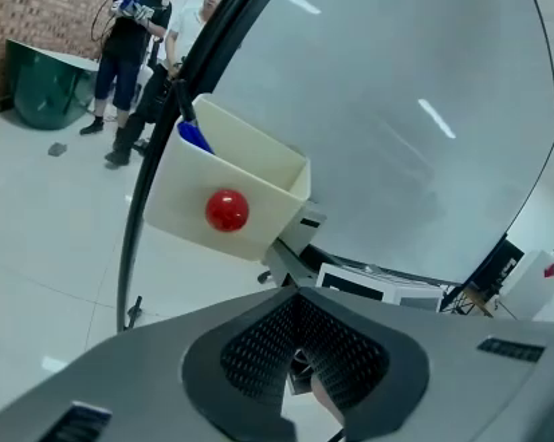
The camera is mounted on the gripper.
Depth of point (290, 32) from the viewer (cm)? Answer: 17.3 centimetres
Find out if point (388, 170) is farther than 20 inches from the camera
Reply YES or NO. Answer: NO
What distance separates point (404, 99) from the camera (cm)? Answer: 22.8 centimetres
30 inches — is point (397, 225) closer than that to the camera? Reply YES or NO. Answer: YES
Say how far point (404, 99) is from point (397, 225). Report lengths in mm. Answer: 254 millimetres
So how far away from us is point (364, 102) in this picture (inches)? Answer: 9.0 inches
